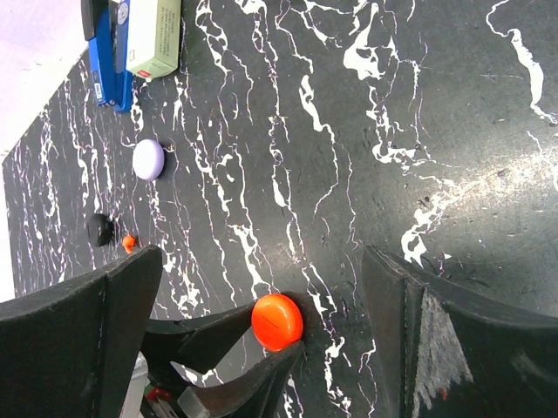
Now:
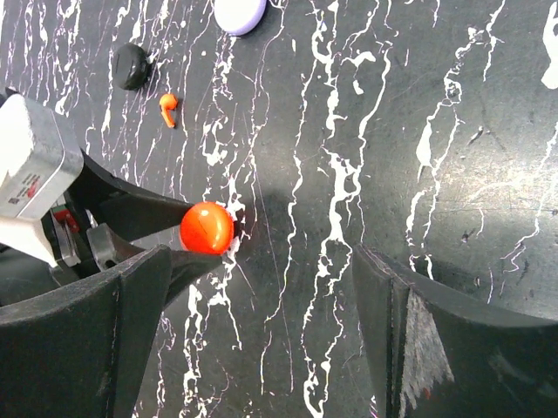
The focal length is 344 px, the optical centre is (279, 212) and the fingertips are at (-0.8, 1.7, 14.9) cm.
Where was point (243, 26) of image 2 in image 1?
[153, 171]
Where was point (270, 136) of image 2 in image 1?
[196, 233]
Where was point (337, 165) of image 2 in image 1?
[239, 231]
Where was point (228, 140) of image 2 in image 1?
[173, 249]
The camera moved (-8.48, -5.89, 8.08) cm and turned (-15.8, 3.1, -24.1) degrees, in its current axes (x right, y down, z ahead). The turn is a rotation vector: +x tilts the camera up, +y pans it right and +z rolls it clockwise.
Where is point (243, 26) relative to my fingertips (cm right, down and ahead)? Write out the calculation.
Match in image 1: (153, 171)
Lens distortion: small
Corrected for the turn = (153, 171) rotated by (15.8, -3.1, 24.1) degrees = (171, 10)
Disparity in x = 171 - 243 = -72 px
Pixels from centre = 171 - 279 = -108 px
Depth = (focal length * move right - pixels from centre * move ahead) / disparity = (344 * (-8.48) - (-108) * 8.08) / (-72) = (-2917.12 - (-872.64)) / (-72) = -2044.48 / (-72) = 28.4 cm
Right of the camera ≈ -3.0 cm
Down from the camera ≈ -15.5 cm
Offset = (right, down, depth) - fingertips = (-3.0, -15.5, 28.4) - (-0.8, 1.7, 14.9) = (-2.2, -17.2, 13.5) cm
Between the fingers? no
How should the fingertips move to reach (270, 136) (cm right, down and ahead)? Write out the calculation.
Match in image 1: (196, 233)
Lens distortion: small
Corrected for the turn = (196, 233) rotated by (15.8, -3.1, 24.1) degrees = (192, 97)
Disparity in x = 192 - 270 = -78 px
Pixels from centre = 192 - 279 = -87 px
Depth = (focal length * move right - pixels from centre * move ahead) / disparity = (344 * (-8.48) - (-87) * 8.08) / (-78) = (-2917.12 - (-702.96)) / (-78) = -2214.16 / (-78) = 28.4 cm
Right of the camera = (x - centre x) * depth / focal length = (270 - 279) * 28.4 / 344 = -0.7 cm
Down from the camera = (y - centre y) * depth / focal length = (136 - 212) * 28.4 / 344 = -6.3 cm
Offset = (right, down, depth) - fingertips = (-0.7, -6.3, 28.4) - (-0.8, 1.7, 14.9) = (0.1, -8.0, 13.5) cm
Between the fingers? no
